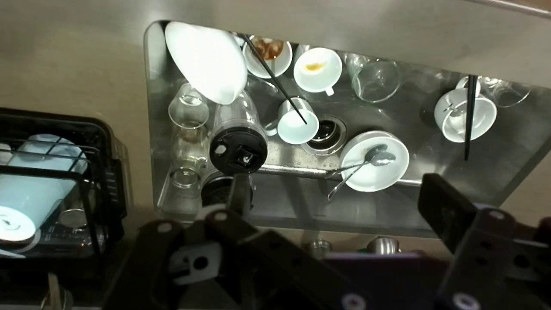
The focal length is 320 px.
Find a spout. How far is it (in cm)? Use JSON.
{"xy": [383, 245], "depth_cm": 48.3}
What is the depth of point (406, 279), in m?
0.087
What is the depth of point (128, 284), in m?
0.084
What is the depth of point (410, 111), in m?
0.753
